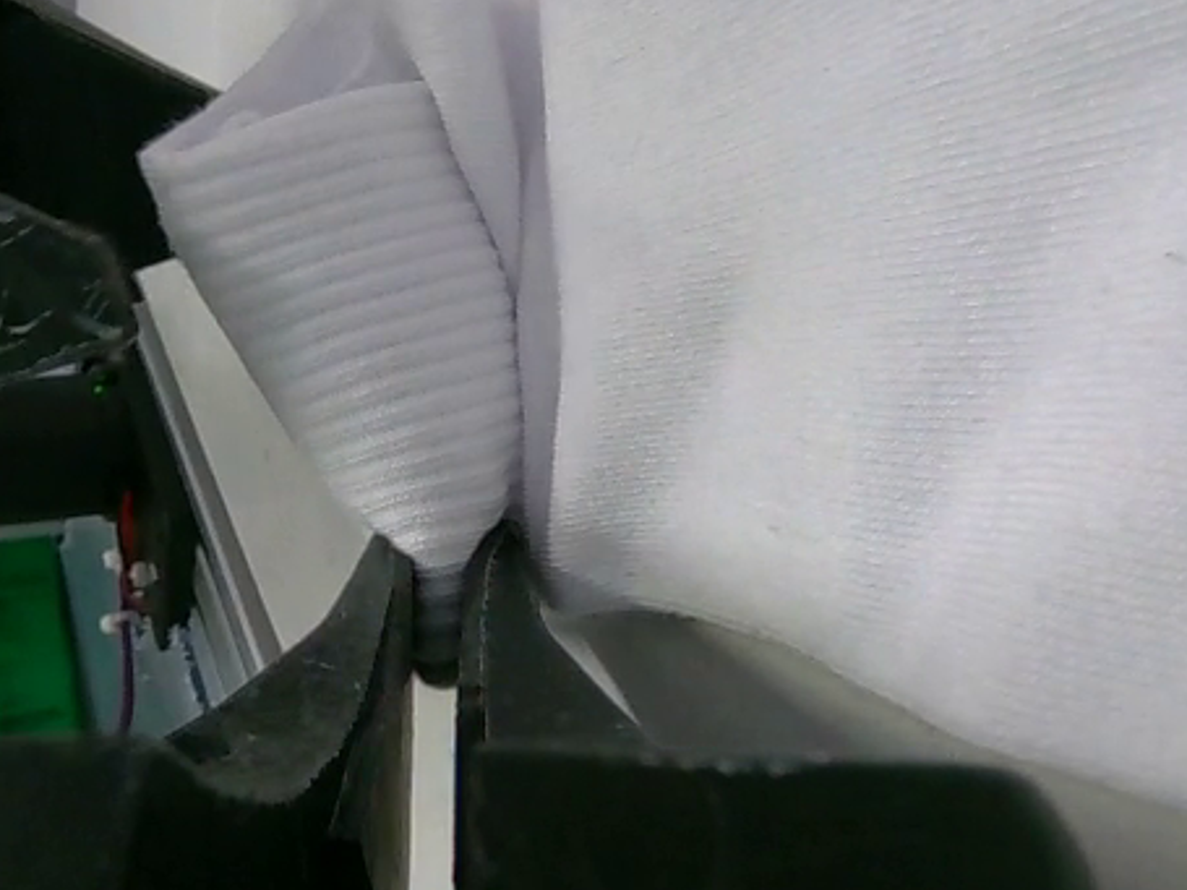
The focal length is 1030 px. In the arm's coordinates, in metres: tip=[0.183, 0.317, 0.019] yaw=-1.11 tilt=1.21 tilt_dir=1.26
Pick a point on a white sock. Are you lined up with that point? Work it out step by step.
White sock: pixel (885, 277)
Where the gripper would land if lowered straight down: (502, 547)
Gap right in the image ≈ 0.062 m
Gap up in the image ≈ 0.040 m
Image right, in the arm's axes = (cos(yaw), sin(yaw)) = (cos(-1.11), sin(-1.11)) = (0.445, -0.896)
Image up, in the arm's axes = (-sin(yaw), cos(yaw)) = (0.896, 0.445)
Move = gap right × image right + gap up × image up = 0.062 × (0.445, -0.896) + 0.040 × (0.896, 0.445) = (0.063, -0.038) m
New position = tip + move = (0.183, 0.317) + (0.063, -0.038) = (0.246, 0.279) m
Distance to move = √(0.063² + (-0.038)²) = 0.074 m
Lined up (within 0.02 m)? 0.074 ≥ 0.02, so no
